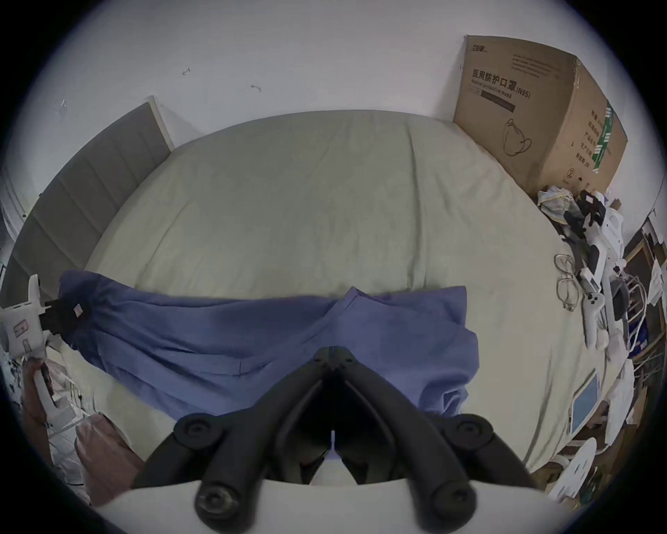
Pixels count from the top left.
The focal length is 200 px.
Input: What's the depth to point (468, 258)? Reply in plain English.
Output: The z-distance from the camera to point (468, 258) is 0.248 metres.
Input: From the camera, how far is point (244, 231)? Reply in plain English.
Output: From the viewpoint of this photo, point (244, 231) is 0.296 metres away.
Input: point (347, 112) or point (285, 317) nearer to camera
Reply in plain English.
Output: In this photo, of point (347, 112) and point (285, 317), the one closer to the camera is point (285, 317).
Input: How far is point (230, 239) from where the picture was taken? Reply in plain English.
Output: The distance between the lens and point (230, 239) is 0.290 metres.
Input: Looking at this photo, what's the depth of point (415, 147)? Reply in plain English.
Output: From the look of it, point (415, 147) is 0.442 metres from the camera.
